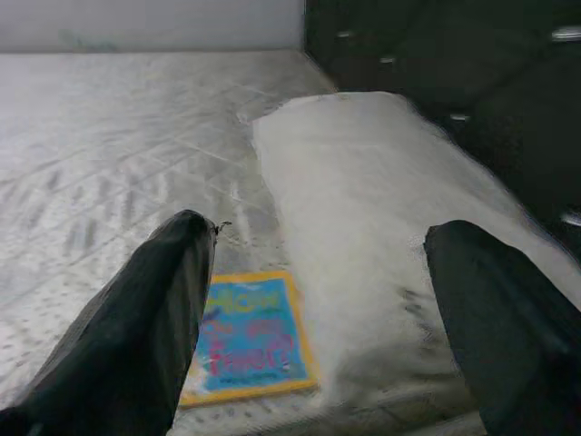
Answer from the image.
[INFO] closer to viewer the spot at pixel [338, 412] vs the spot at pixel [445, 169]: The spot at pixel [338, 412].
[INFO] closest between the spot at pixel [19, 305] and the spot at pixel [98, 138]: The spot at pixel [19, 305].
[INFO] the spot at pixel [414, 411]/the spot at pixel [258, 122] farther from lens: The spot at pixel [258, 122].
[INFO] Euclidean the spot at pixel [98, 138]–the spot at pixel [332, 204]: 66 centimeters.
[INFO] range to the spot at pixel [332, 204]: 51 centimeters.
